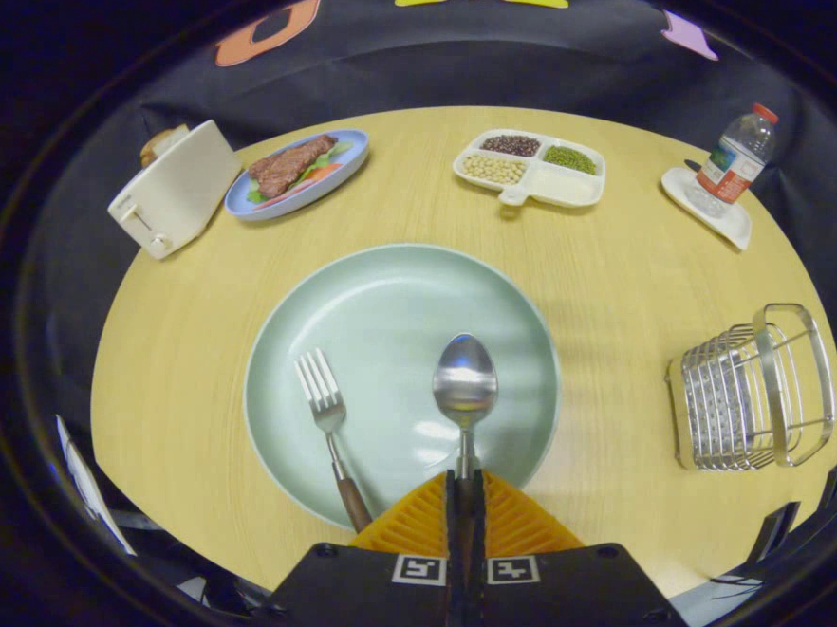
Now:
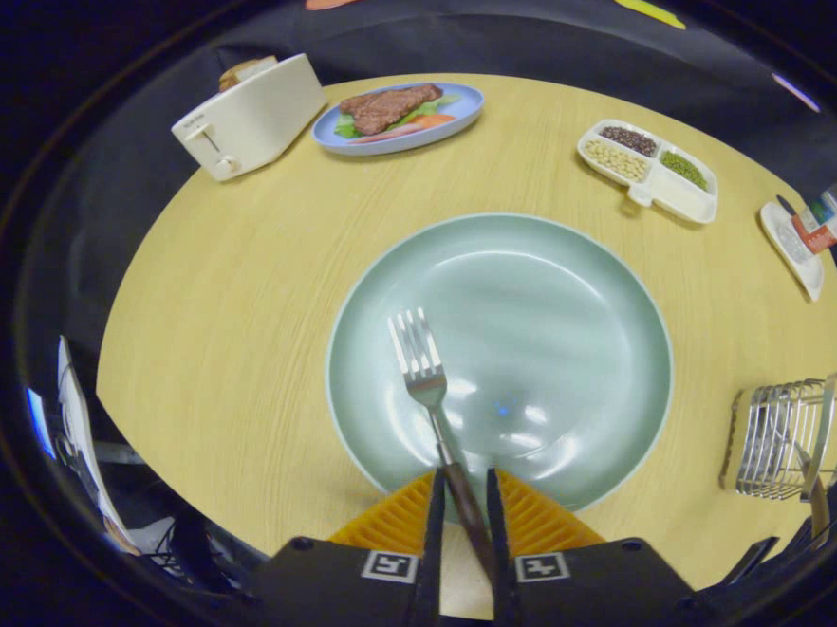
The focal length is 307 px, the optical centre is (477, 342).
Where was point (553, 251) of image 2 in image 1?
[425, 271]
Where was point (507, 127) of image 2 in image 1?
[393, 162]
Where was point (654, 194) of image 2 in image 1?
[530, 192]
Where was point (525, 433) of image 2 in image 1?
[425, 446]
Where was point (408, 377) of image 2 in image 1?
[314, 409]
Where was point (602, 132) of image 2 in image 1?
[482, 145]
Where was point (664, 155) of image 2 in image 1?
[547, 150]
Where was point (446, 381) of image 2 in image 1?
[345, 408]
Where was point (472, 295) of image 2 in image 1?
[358, 327]
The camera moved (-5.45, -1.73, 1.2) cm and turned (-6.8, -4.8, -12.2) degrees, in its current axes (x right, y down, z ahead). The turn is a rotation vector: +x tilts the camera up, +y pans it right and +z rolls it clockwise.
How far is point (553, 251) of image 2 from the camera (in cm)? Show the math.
In image 1: (425, 271)
Lens distortion: too large to triangulate
Estimated depth ≈ 19.0 cm
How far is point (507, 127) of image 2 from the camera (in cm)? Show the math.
In image 1: (393, 162)
Lens distortion: too large to triangulate
Estimated depth ≈ 26.1 cm
